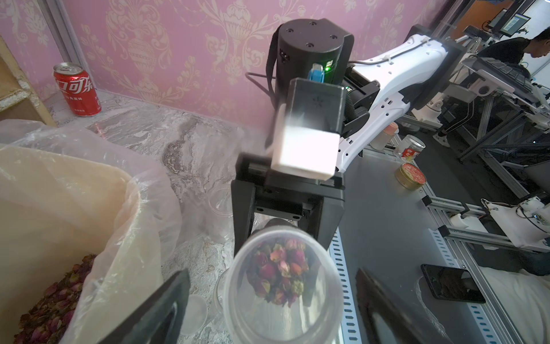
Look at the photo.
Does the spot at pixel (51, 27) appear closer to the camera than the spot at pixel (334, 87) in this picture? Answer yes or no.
No
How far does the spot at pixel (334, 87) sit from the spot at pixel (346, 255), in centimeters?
Approximately 48.8 centimetres
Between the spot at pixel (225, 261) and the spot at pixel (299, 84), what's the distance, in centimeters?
Approximately 39.9 centimetres
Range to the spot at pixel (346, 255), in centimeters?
Approximately 49.2 centimetres
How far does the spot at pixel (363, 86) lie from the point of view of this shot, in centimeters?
Approximately 26.1 centimetres
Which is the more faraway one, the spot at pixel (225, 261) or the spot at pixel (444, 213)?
The spot at pixel (444, 213)
